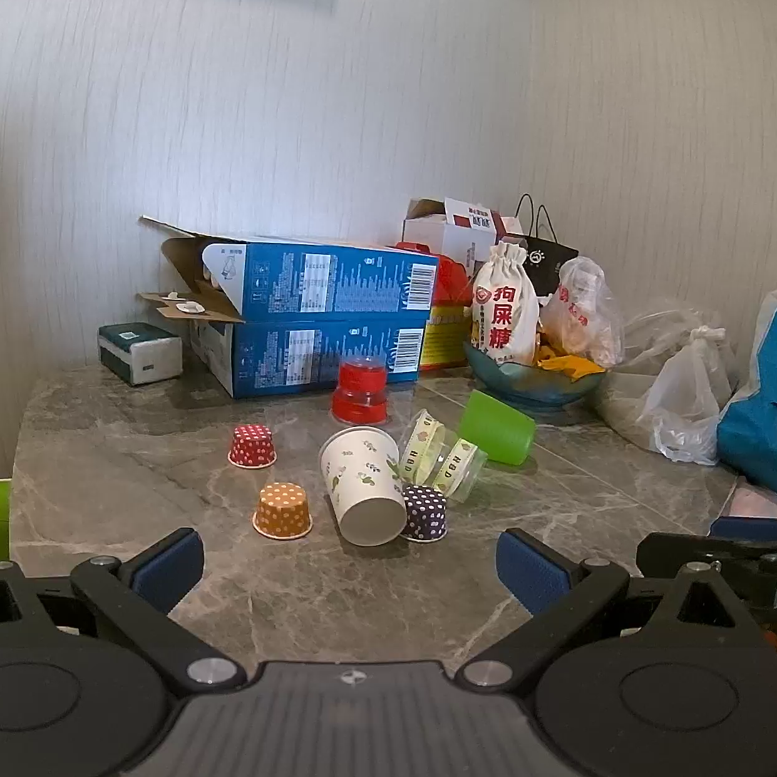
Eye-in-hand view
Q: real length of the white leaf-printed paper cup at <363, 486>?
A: 4.0 inches
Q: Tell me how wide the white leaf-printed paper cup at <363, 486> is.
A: 2.4 inches
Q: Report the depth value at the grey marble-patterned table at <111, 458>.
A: 17.4 inches
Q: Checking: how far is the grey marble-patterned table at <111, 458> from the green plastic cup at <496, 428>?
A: 16.2 inches
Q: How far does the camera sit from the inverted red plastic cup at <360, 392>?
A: 22.3 inches
